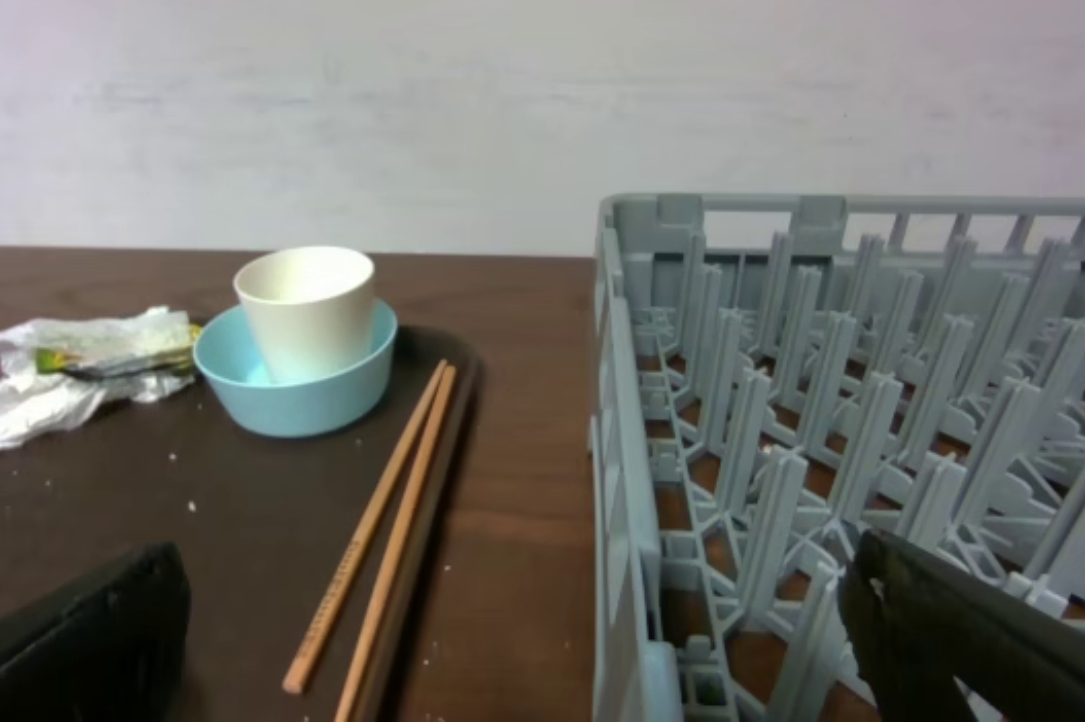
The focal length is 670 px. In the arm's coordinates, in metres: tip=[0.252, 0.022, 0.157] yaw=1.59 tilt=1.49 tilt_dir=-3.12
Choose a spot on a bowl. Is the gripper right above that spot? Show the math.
Bowl: pixel (278, 410)
Where the gripper would land: below the image
Offset right in the image ≈ -0.132 m
Offset up in the image ≈ 0.236 m
Image right, in the arm's axes = (cos(yaw), sin(yaw)) = (cos(1.59), sin(1.59)) = (-0.019, 1.000)
Image up, in the arm's axes = (-sin(yaw), cos(yaw)) = (-1.000, -0.019)
Move = offset right * image right + offset up * image up = -0.132 * (-0.019, 1.000) + 0.236 * (-1.000, -0.019) = (-0.233, -0.136) m
Target = tip + move = (0.252, 0.022) + (-0.233, -0.136) = (0.019, -0.114) m
Length of the move = sqrt((-0.233)^2 + (-0.136)^2) = 0.270 m
Lined up (within 0.02 m)? 0.270 >= 0.02, so no
